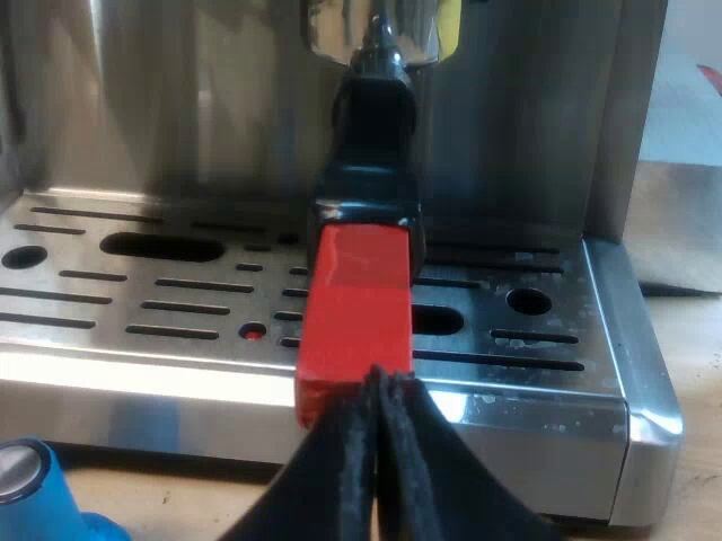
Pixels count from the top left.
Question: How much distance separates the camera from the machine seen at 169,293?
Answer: 0.292 m

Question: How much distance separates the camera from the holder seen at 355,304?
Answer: 0.141 m

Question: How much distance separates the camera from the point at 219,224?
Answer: 0.336 m

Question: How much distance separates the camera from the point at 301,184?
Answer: 0.333 m

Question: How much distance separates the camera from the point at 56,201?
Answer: 0.341 m

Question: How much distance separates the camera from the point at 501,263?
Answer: 0.318 m

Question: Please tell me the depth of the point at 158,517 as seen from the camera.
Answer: 0.255 m

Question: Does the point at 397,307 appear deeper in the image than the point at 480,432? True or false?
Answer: False

